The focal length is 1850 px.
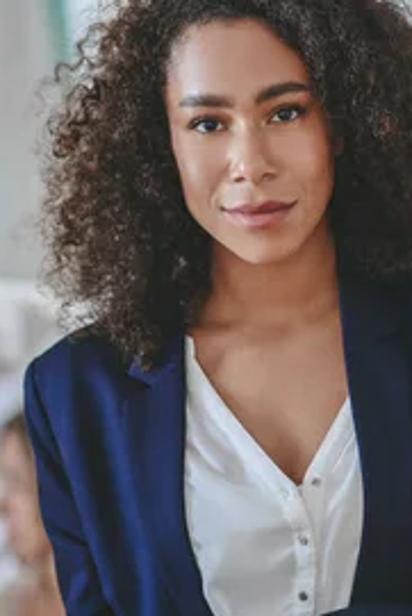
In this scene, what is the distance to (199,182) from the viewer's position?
146 cm

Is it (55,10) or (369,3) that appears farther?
(55,10)

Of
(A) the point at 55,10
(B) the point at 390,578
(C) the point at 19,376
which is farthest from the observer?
(A) the point at 55,10

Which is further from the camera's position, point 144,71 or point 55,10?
point 55,10

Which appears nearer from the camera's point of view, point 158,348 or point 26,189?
point 158,348

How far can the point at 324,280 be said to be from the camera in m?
1.54

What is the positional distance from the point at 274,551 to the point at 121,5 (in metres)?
0.48

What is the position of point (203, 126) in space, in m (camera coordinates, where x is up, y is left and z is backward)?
(0.14, 0.00, -1.45)

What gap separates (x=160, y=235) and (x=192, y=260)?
35 millimetres

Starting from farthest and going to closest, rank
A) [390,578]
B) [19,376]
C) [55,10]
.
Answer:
[55,10] > [19,376] > [390,578]

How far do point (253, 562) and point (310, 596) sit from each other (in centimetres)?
5

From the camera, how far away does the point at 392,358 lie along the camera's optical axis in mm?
1474

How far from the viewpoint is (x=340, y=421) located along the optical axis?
57.8 inches

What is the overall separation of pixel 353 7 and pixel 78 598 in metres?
0.53

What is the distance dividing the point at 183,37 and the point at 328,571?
44 centimetres

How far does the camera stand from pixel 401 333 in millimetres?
1491

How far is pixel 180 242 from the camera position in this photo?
5.17 feet

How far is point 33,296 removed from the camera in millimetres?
3454

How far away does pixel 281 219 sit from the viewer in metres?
1.43

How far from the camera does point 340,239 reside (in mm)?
1547

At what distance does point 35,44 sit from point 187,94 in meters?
3.30

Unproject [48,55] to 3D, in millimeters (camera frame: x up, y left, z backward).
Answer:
(643, 401, -4691)

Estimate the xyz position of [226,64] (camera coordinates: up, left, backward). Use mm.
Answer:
(190, -16, -1440)
